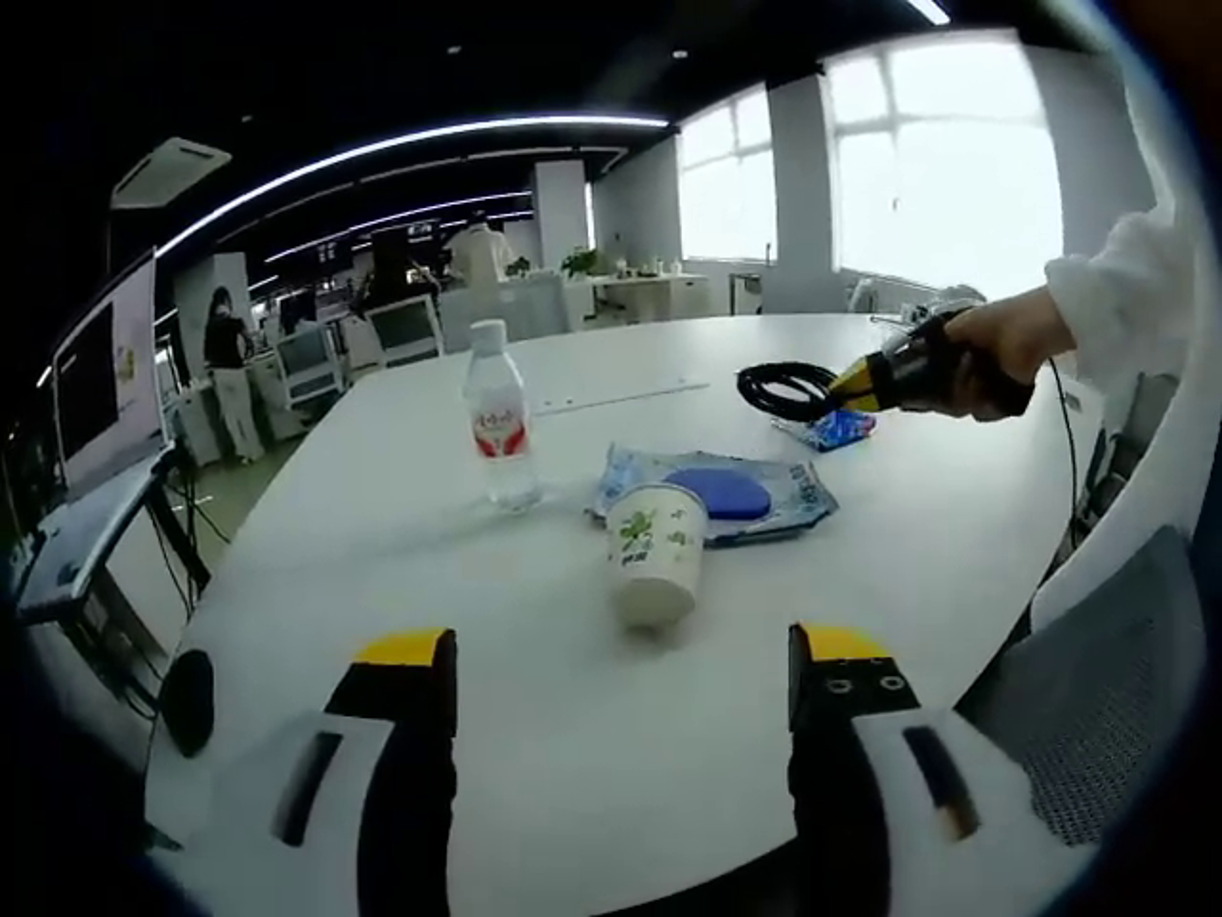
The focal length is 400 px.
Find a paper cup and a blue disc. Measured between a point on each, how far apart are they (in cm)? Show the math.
Paper cup: at (659, 520), depth ≈ 25.5 cm
Blue disc: at (732, 495), depth ≈ 35.7 cm
Gap in the image plane ≈ 7.6 cm
Depth gap = 35.7 - 25.5 = 10.2 cm
Distance = √(gap in the image plane² + depth gap²) = √(7.6² + 10.2²) = 12.7 cm
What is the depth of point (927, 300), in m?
1.769
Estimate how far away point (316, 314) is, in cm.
256.5
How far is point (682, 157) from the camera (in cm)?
383.2
